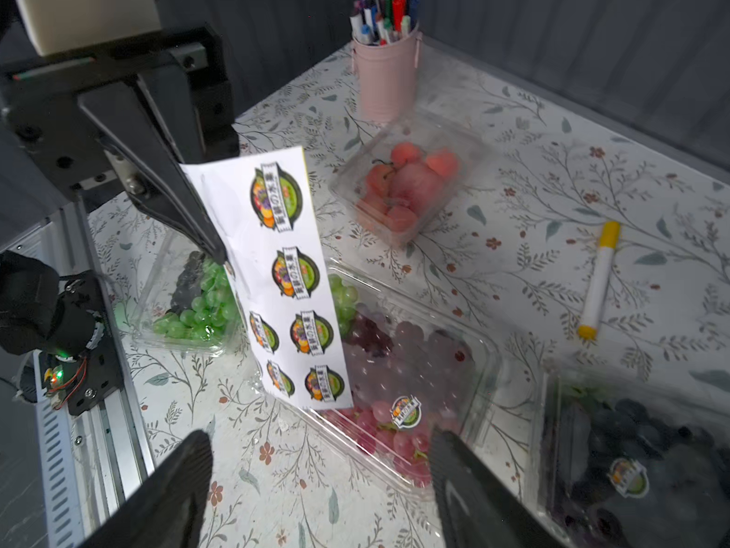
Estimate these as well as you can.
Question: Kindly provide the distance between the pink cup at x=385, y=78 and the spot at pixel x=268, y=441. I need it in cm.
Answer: They're about 48 cm apart.

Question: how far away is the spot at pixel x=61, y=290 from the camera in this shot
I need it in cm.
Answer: The spot at pixel x=61, y=290 sits about 44 cm away.

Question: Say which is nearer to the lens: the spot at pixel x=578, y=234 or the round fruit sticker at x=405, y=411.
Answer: the round fruit sticker at x=405, y=411

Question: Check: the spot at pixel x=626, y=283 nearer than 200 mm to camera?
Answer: no

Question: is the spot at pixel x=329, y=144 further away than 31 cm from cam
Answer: yes

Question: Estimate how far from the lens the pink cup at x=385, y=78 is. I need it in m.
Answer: Maybe 0.47 m.

